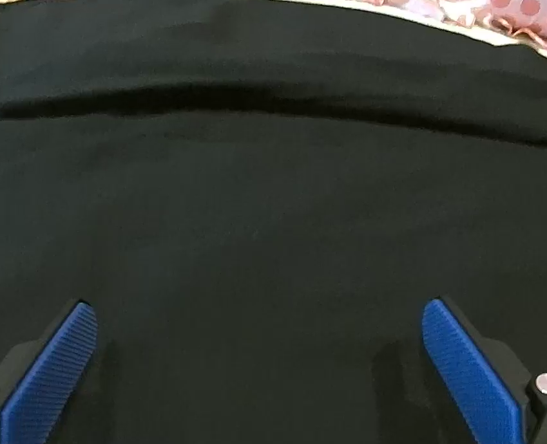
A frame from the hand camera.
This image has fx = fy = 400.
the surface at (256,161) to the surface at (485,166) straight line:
129 mm.
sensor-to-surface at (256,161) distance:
191 mm.
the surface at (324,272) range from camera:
152 mm.
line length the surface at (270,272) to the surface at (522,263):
118 mm.
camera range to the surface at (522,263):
159 mm.
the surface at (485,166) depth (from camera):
200 mm.
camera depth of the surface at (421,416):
115 mm.
